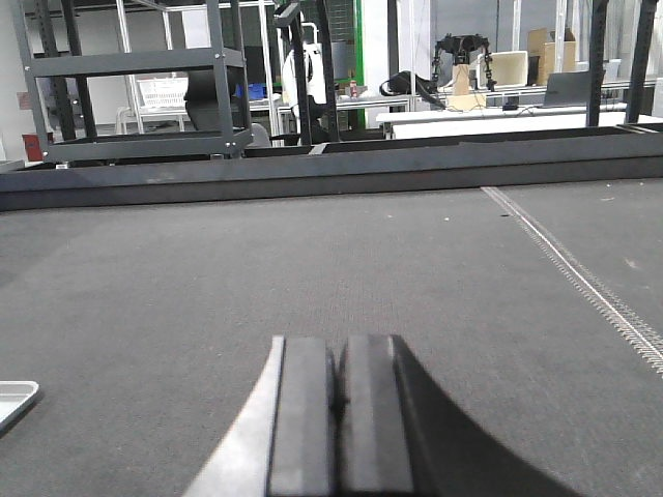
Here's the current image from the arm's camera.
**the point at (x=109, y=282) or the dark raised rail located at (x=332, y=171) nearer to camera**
the point at (x=109, y=282)

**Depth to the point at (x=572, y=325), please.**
44.8 cm

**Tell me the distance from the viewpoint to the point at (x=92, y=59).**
155.4 cm

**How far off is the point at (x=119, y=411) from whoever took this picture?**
38.0 cm

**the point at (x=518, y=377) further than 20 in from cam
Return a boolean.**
false

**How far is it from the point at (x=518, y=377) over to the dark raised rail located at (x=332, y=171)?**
63.0 cm

